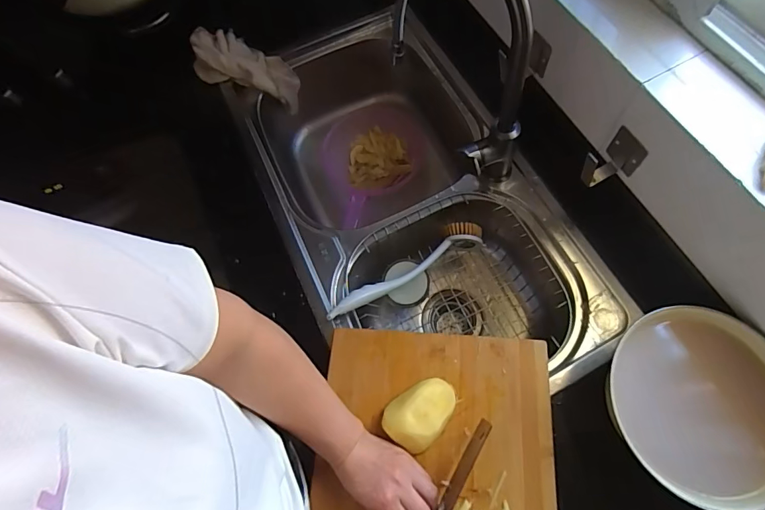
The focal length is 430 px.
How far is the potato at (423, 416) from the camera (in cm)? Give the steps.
Opposite edges: (448, 382), (394, 442)
Physical size ≈ 9.8 cm
Size in the image = sqrt((448 - 394)^2 + (442 - 382)^2) = 81 px
Distance = focal length * physical size / size in the image = 430 * 9.8 / 81 = 52.0 cm
